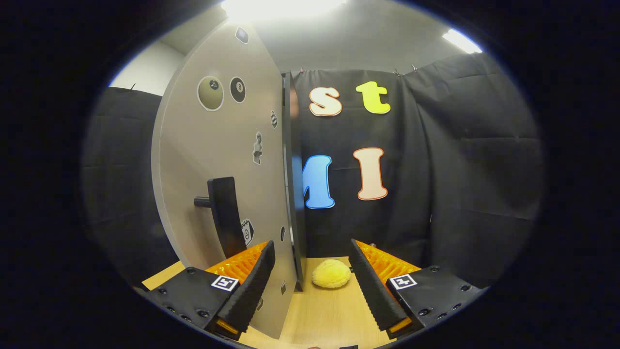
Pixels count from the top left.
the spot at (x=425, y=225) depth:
67.7 centimeters.
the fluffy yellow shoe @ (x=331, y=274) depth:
53.2 centimeters.
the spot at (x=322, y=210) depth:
75.4 centimeters.
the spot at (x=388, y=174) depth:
72.0 centimeters.
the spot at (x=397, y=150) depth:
70.9 centimeters.
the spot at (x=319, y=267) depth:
58.0 centimeters.
